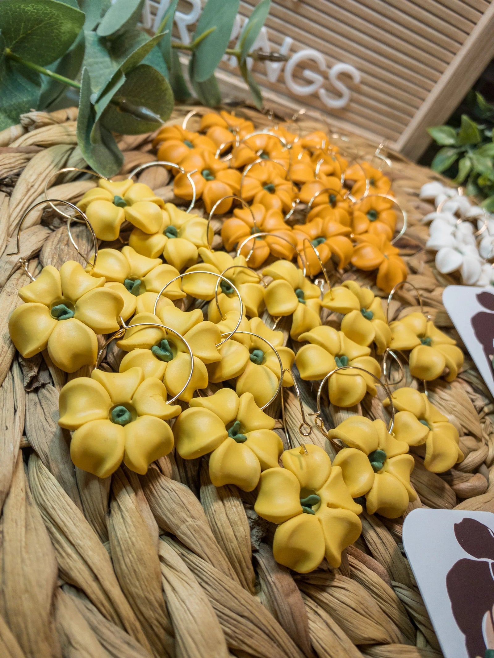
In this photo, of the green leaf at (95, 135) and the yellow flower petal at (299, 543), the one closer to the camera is the yellow flower petal.
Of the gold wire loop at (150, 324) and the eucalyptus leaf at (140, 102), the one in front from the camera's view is the gold wire loop.
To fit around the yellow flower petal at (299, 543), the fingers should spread 0.013 meters.
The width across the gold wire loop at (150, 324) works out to 0.023 meters.
